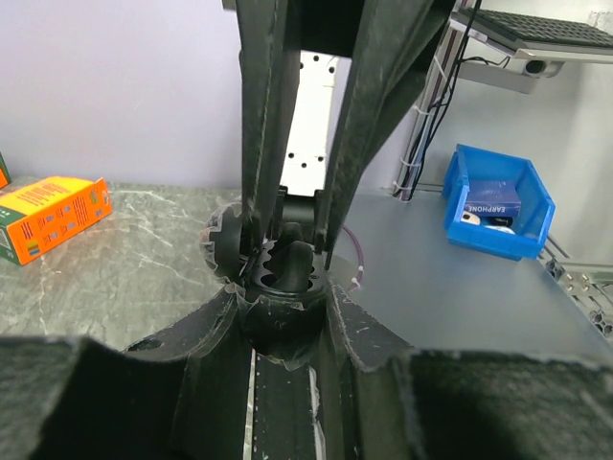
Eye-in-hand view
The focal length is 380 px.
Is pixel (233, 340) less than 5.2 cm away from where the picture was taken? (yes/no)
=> no
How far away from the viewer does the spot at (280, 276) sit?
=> 12.1 cm
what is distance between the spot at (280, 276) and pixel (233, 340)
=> 4.3 cm
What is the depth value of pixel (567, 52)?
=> 50.0 cm
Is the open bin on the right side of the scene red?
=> No, the open bin on the right is blue.
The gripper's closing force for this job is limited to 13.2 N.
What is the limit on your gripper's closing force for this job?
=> The closing force is limited to 13.2 N.
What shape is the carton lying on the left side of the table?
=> A rectangular box
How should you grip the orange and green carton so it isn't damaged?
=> Gently, without crushing its sides
